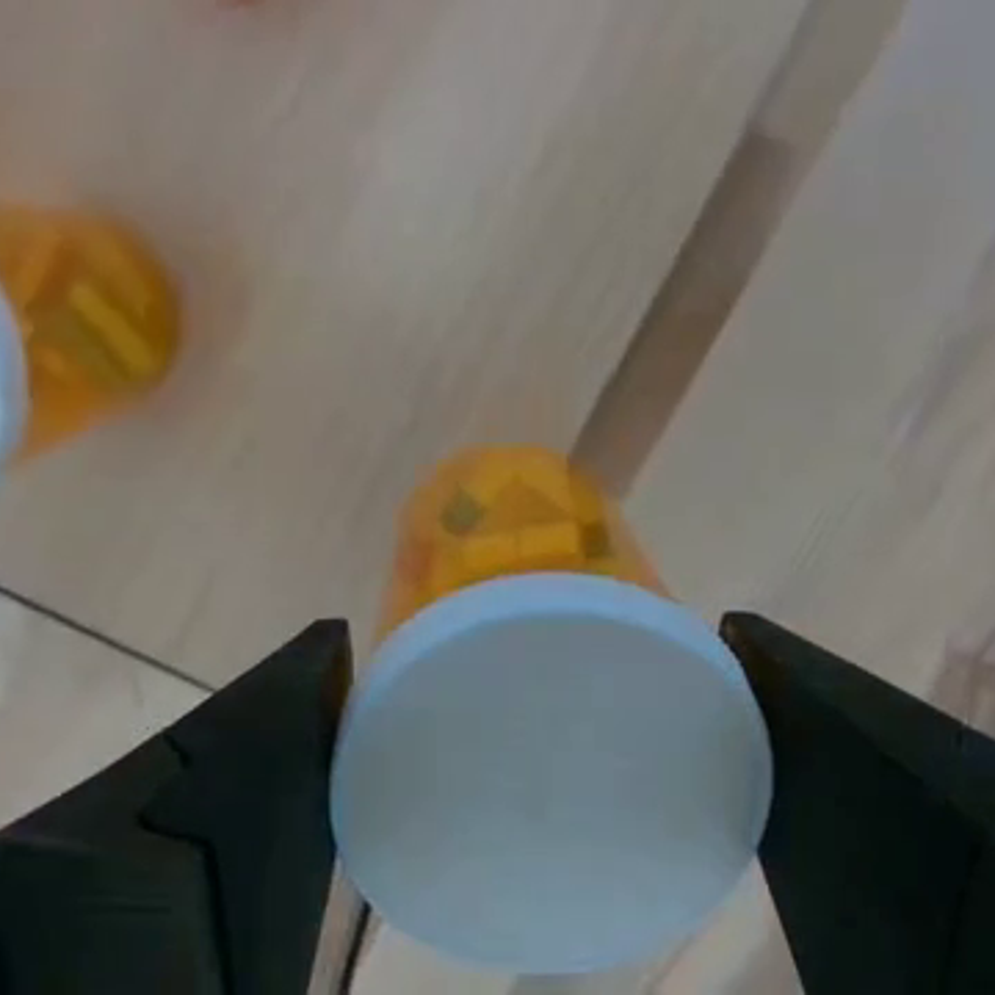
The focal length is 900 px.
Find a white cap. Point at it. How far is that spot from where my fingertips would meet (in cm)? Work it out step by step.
Where the fingertips would meet: pixel (528, 663), depth ≈ 11.0 cm
White cap: pixel (556, 769), depth ≈ 8.6 cm
Ahead = object depth - fingertip depth = 8.6 - 11.0 = -2.4 cm
Right of the fingertips ≈ 0.1 cm
Down from the fingertips ≈ 0.6 cm
Total distance = √(ahead² + right² + down²) = √((-2.4)² + 0.1² + 0.6²) = 2.5 cm
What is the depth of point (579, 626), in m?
0.082
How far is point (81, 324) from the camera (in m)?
0.146
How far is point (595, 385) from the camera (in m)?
0.169
